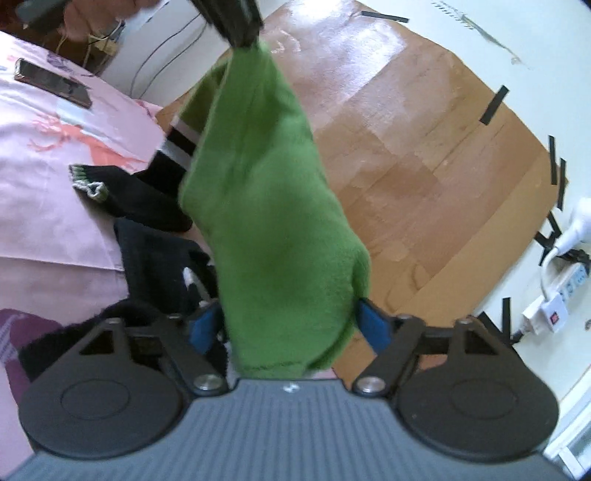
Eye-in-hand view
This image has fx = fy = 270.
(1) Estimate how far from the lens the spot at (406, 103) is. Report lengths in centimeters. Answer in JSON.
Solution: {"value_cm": 40.8}
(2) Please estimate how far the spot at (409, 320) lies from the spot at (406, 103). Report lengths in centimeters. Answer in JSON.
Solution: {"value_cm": 45.3}
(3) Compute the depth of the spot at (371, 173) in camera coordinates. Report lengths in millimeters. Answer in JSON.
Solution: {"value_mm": 419}
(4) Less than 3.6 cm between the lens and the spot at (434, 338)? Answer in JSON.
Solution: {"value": false}
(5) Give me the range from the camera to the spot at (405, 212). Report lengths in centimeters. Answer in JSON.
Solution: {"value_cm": 39.5}
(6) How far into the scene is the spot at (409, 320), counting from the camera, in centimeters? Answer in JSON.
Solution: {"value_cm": 9.0}
